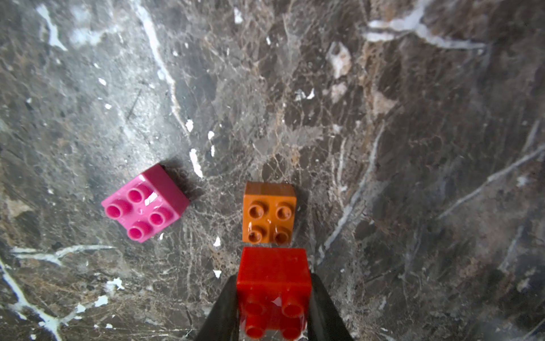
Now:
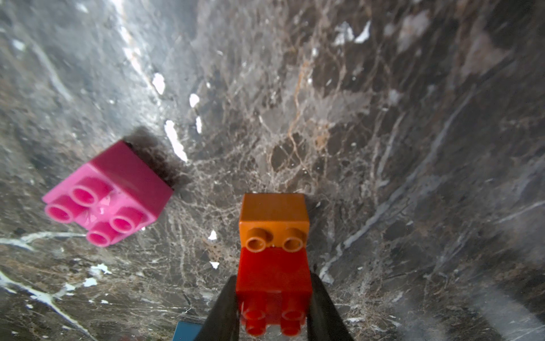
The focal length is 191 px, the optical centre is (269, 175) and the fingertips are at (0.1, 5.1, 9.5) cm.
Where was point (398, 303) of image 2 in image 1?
[385, 310]
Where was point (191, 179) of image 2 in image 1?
[204, 191]
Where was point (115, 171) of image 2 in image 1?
[155, 181]
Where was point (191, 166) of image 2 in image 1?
[205, 181]
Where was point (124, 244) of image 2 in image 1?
[142, 255]
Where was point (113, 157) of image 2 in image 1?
[153, 173]
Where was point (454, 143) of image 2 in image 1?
[384, 156]
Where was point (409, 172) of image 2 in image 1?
[360, 179]
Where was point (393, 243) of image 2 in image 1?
[364, 242]
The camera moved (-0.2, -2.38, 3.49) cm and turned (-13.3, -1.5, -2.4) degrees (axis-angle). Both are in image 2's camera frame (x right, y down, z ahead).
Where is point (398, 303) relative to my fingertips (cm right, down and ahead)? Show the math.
In image 1: (385, 310)
Lens distortion: small
With the camera's turn undone = (385, 310) rotated by (13.3, 1.5, 2.4) degrees = (373, 257)
Disparity in y = 257 - 303 = -46 px
Pixels from centre = 257 - 175 = 82 px
Depth = (focal length × move down - pixels from centre × move ahead) / disparity = (191 × (-2.38) - 82 × 3.49) / (-46) = (-454.58 - 286.18) / (-46) = -740.76 / (-46) = 16.1 cm
Right of the camera ≈ 10.9 cm
Down from the camera ≈ 10.1 cm
From the fingertips = (right, down, depth) - fingertips = (10.9, 10.1, 16.1) - (0.1, 5.1, 9.5) = (10.8, 5.0, 6.6) cm
Between the fingers? no
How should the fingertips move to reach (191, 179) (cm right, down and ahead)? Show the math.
In image 1: (204, 191)
Lens distortion: small
With the camera's turn undone = (204, 191) rotated by (13.3, 1.5, 2.4) degrees = (209, 144)
Disparity in y = 144 - 179 = -35 px
Pixels from centre = 144 - 175 = -31 px
Depth = (focal length × move down - pixels from centre × move ahead) / disparity = (191 × (-2.38) - (-31) × 3.49) / (-35) = (-454.58 - (-108.19)) / (-35) = -346.39 / (-35) = 9.9 cm
Right of the camera = (x - centre x) × depth / focal length = (191 - 269) × 9.9 / 191 = -4.0 cm
Down from the camera = (y - centre y) × depth / focal length = (179 - 175) × 9.9 / 191 = 0.2 cm
From the fingertips = (right, down, depth) - fingertips = (-4.0, 0.2, 9.9) - (0.1, 5.1, 9.5) = (-4.1, -4.9, 0.4) cm
Between the fingers? no
